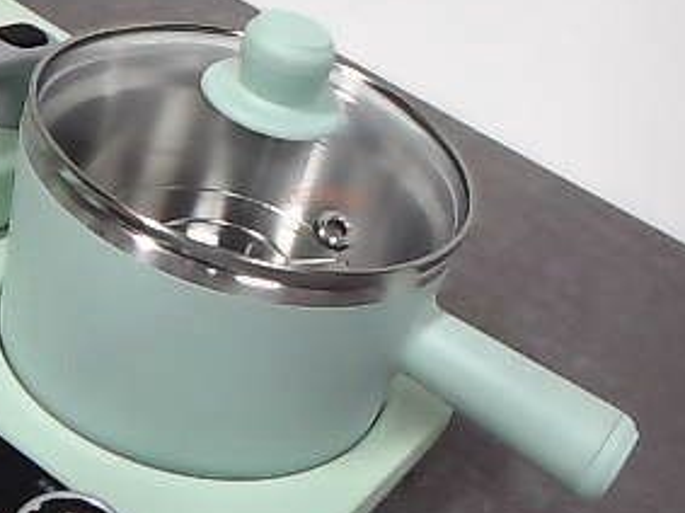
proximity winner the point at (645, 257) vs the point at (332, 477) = point at (332, 477)
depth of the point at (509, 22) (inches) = 31.4
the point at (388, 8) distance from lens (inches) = 33.2
